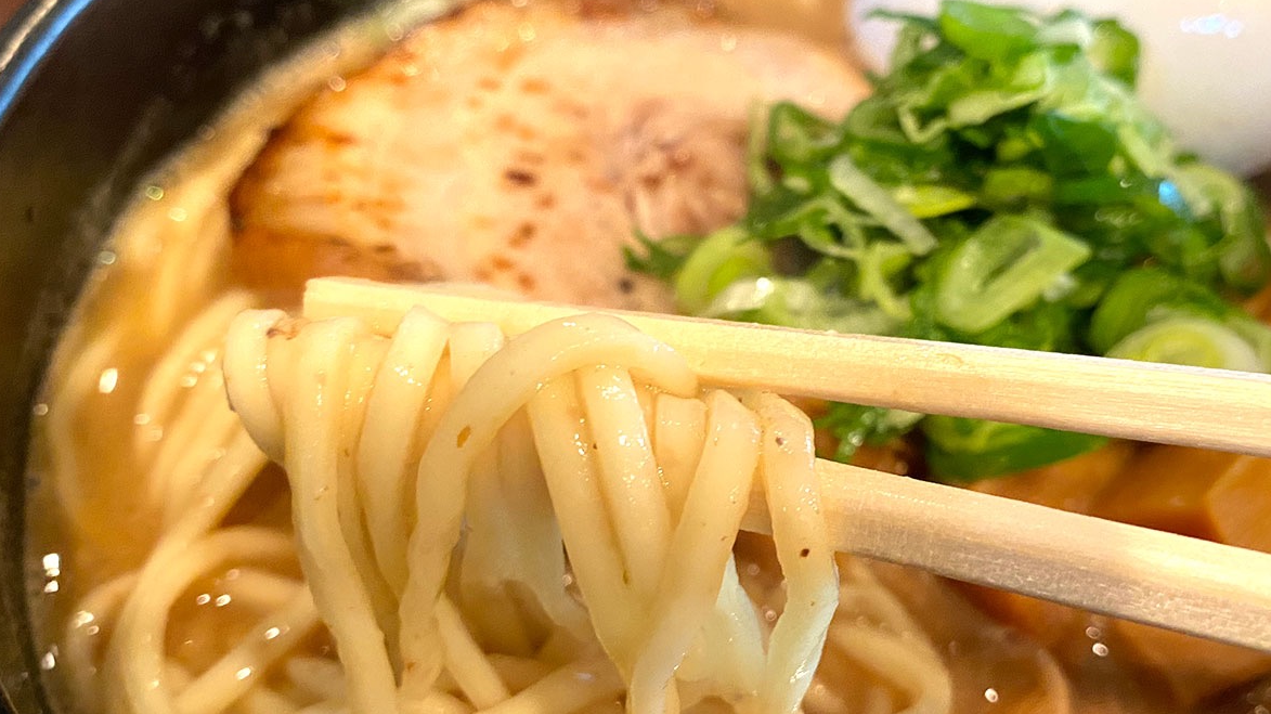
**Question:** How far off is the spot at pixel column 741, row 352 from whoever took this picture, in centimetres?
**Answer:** ~14 centimetres.

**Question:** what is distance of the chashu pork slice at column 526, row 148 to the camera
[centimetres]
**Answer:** ~20 centimetres.

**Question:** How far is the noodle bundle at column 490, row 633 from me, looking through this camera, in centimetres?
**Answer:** ~15 centimetres.

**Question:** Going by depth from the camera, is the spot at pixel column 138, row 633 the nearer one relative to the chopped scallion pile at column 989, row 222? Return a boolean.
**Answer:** True

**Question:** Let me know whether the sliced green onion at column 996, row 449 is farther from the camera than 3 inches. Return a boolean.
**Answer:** True

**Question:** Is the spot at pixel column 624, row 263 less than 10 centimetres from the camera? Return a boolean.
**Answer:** False

